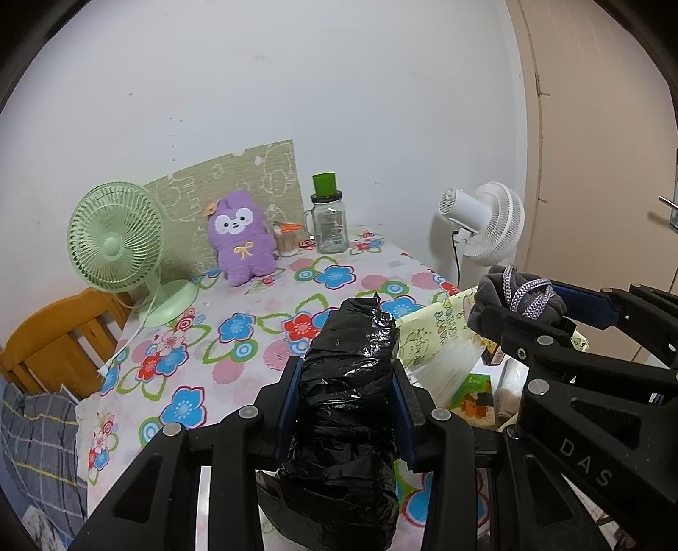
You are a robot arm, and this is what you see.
**Check whether the distance from the camera to the spot at pixel [215, 379] is below 260 mm.**
No

**Check whether the distance from the camera to the spot at pixel [355, 435] is below 30 mm.**
No

**Check whether the distance from the camera to the spot at pixel [490, 245] is below 300 mm.**
No

**Check whether the distance from the camera to the spot at pixel [446, 166] is below 600 mm.**
No

**Check whether the distance from the camera to the spot at pixel [134, 182] is below 300 mm.**
No

